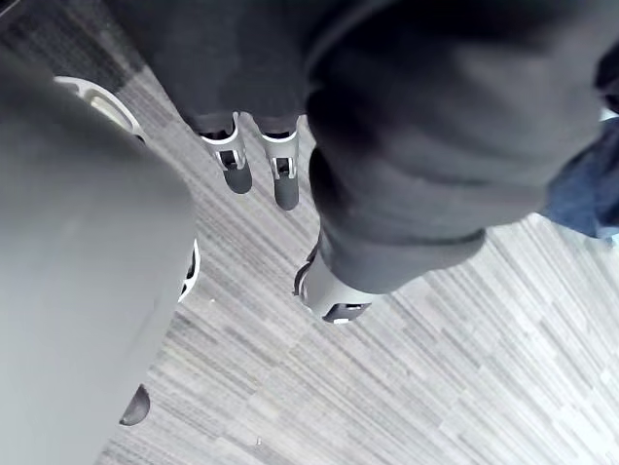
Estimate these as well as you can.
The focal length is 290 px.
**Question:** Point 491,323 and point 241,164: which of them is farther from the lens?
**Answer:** Point 491,323

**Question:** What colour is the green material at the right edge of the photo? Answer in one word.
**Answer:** Blue

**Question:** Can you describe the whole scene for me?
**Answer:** The camera looks down at a floor with a streaky, striped pattern in pale tones. Large dark and grey shapes fill the upper part and the left side of the view, including a wrinkled dark sleeve-like covering that ends in a pale mechanical part. Two narrow dark-tipped parts with pale fittings hang near the top, and some blue material shows at the right edge.

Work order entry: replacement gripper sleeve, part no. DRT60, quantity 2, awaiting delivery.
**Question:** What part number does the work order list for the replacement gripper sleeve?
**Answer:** The part number listed is DRT60.

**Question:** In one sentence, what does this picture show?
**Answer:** It shows a downward view of a striped floor, partly blocked by dark-covered mechanical parts and a large blurry grey shape.

